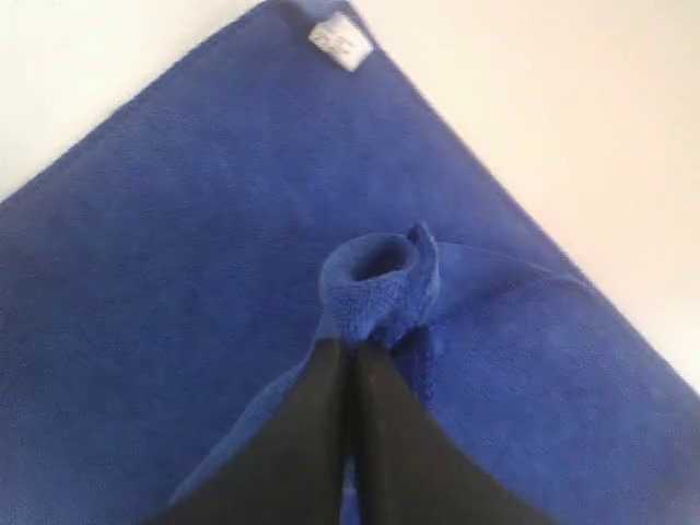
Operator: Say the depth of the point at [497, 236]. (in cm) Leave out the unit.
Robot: 25.6
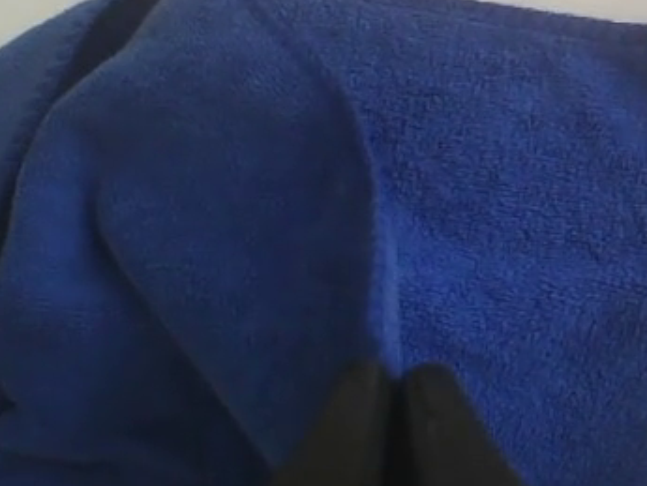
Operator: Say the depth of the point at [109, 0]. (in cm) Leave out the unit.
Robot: 22.9
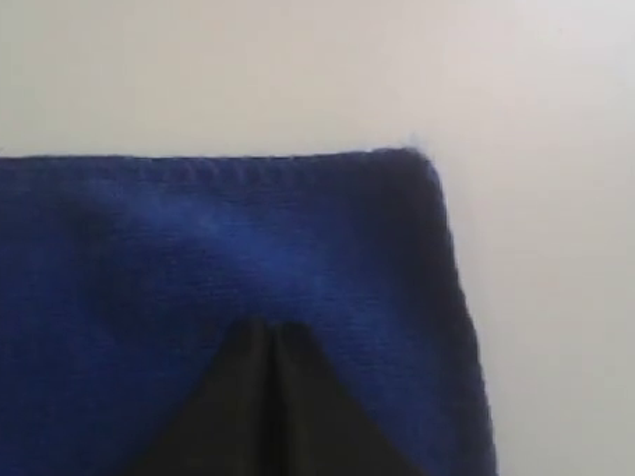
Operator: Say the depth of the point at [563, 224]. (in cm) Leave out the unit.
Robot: 14.1
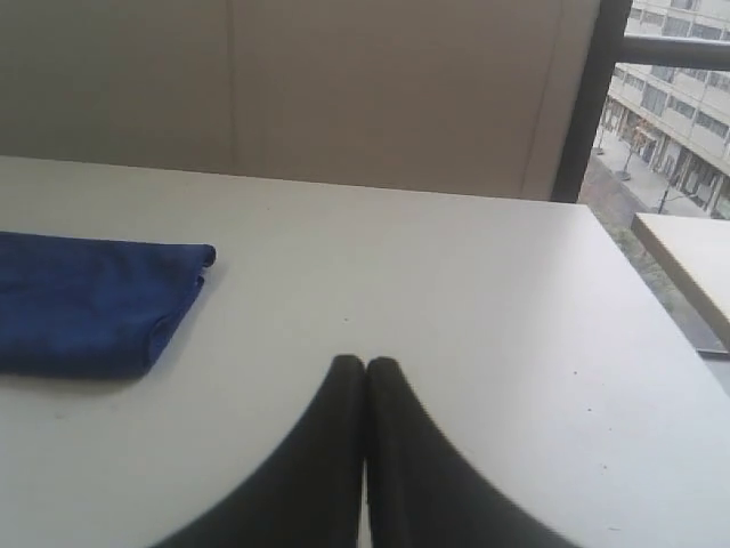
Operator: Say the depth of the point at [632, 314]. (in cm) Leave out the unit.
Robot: 49.2
